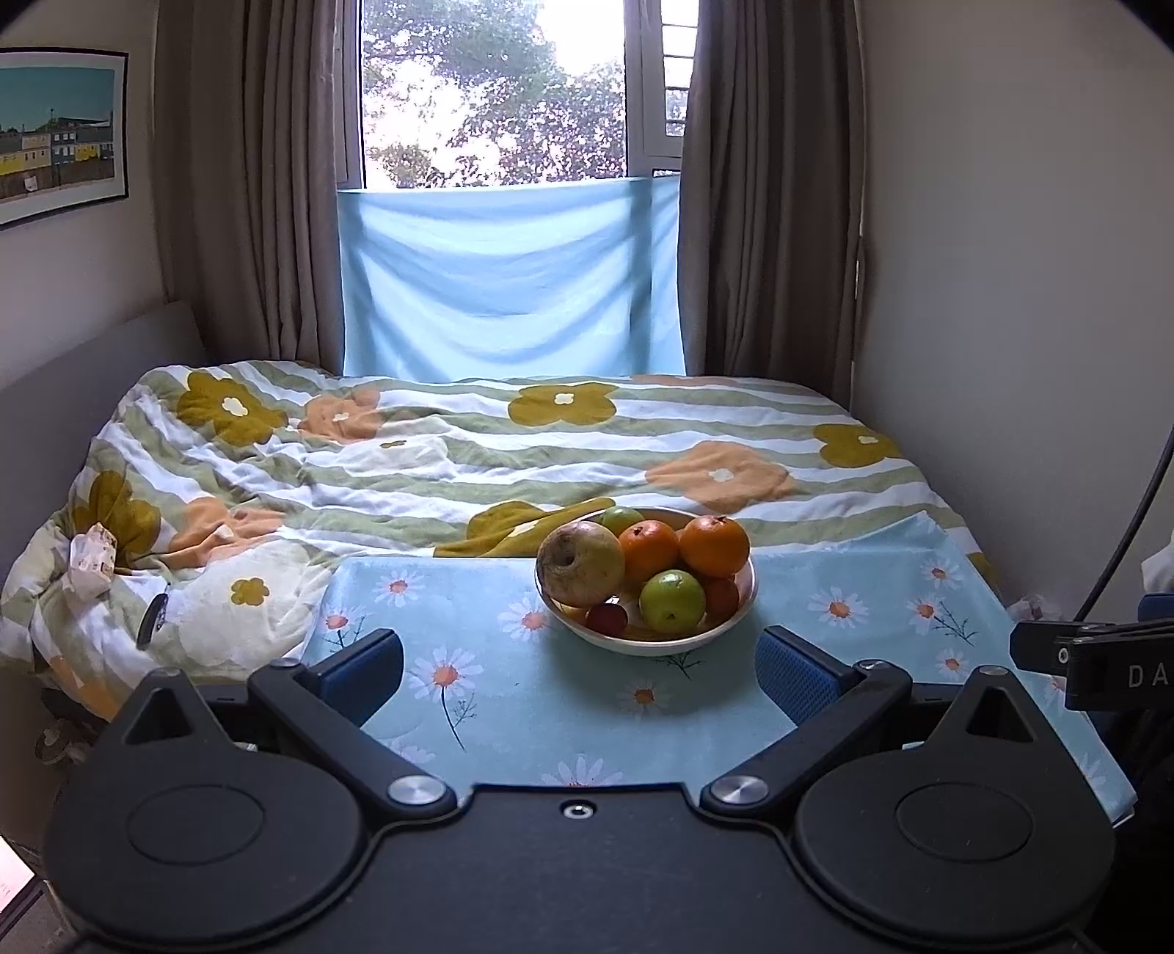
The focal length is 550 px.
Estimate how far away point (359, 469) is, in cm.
109.7
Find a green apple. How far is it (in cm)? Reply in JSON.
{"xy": [670, 597], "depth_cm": 42.7}
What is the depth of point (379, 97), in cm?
129.2
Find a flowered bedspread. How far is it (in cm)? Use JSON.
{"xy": [234, 481], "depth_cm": 102.6}
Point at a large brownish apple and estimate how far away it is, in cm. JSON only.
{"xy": [580, 558], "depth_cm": 42.7}
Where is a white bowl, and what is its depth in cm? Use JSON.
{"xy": [646, 643], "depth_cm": 40.2}
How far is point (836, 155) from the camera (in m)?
1.203
